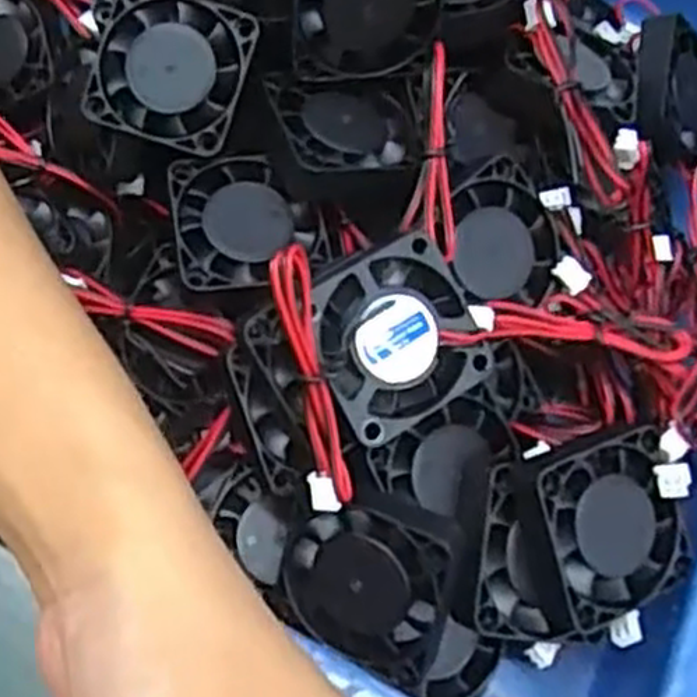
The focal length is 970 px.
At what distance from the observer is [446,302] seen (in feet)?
0.792

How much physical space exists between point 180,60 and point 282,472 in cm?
11.2

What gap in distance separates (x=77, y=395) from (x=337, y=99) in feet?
0.366

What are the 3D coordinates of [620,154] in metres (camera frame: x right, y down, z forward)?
(0.069, -0.050, 0.251)

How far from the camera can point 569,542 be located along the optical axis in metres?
0.243

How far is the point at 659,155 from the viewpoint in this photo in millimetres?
316

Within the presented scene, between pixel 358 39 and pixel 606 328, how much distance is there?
0.100 meters

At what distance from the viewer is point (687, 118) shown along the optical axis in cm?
31.7

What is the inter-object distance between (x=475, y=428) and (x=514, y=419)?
0.028 metres

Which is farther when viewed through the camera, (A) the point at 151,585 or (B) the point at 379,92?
(B) the point at 379,92

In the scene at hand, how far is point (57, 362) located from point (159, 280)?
2.67 inches

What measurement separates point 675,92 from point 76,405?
212 millimetres

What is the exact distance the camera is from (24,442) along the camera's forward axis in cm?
20.9

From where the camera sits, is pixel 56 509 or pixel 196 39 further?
pixel 196 39

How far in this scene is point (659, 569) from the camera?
25.6 cm

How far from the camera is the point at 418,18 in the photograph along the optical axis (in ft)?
0.840

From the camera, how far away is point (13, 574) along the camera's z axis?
0.282 metres

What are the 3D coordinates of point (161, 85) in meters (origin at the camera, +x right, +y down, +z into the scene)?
(-0.051, -0.071, 0.252)

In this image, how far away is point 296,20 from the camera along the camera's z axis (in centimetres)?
25.4

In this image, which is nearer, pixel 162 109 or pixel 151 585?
pixel 151 585

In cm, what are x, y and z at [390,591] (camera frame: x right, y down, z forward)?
(0.9, 5.5, 23.7)
